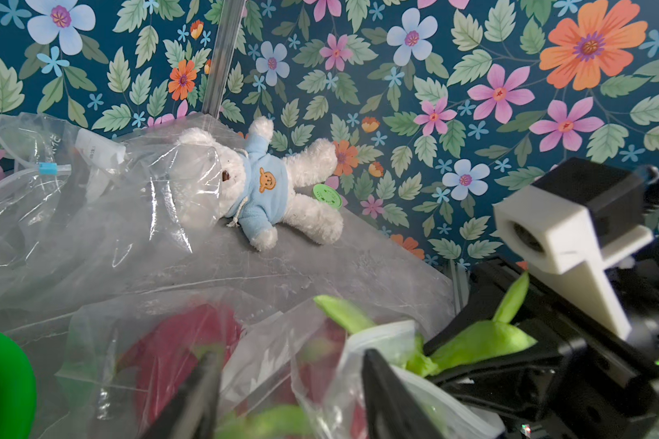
The sideways correction needed to align the end effector with the teddy bear at [261, 199] is 57 mm to the left.
For the fingertips to be even with the teddy bear at [261, 199], the arm must advance 347 mm.
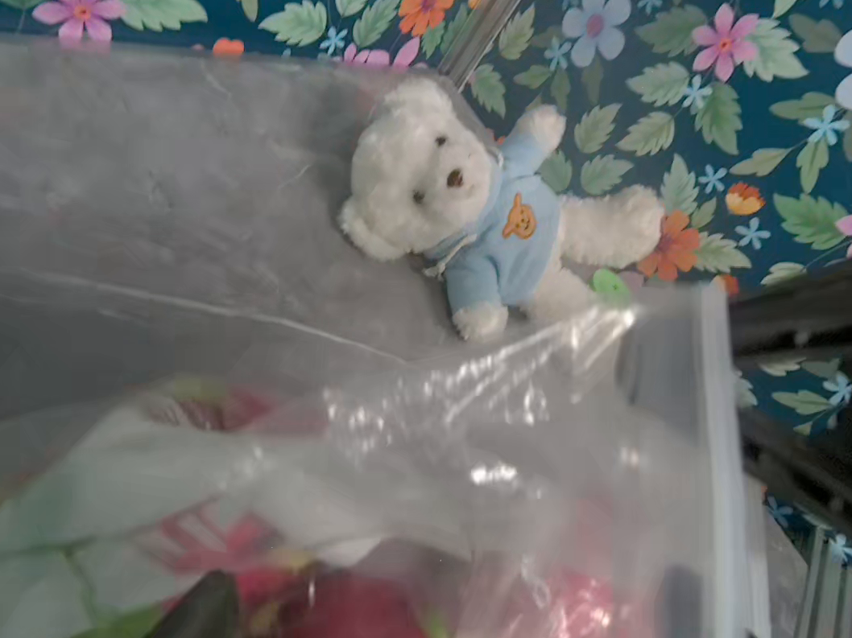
The sideways correction needed to align the end effector with the teddy bear at [454, 197] is 3 mm to the left.
For the fingertips to be even with the teddy bear at [454, 197], the arm must advance 355 mm.
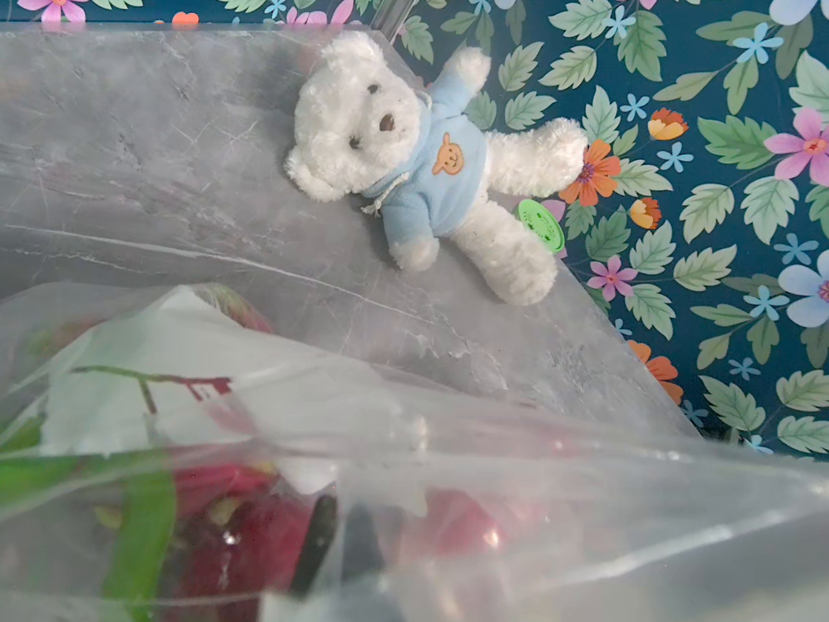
The sideways correction needed to align the end effector with the teddy bear at [389, 141] is 36 mm to the right.
For the fingertips to be even with the teddy bear at [389, 141], the arm must advance 332 mm.
